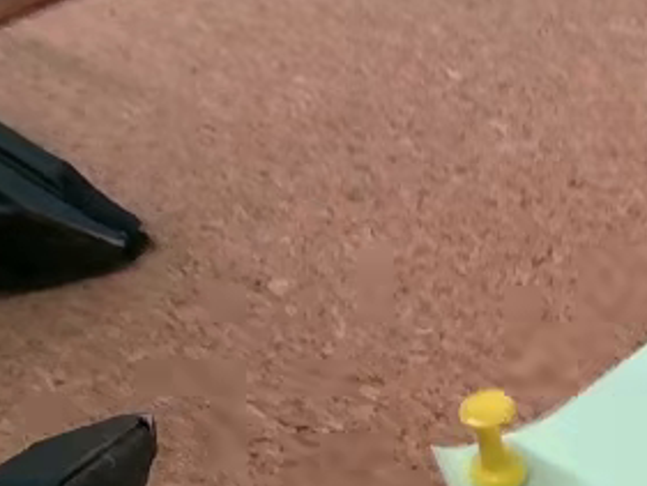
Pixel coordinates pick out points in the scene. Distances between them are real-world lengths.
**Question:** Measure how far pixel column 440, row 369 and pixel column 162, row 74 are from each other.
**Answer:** I get 12.3cm.

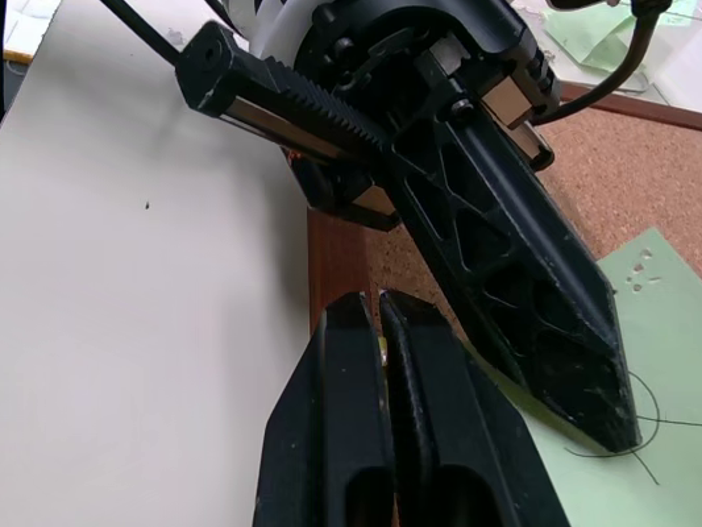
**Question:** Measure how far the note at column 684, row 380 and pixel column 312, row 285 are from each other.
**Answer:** I get 10.1cm.

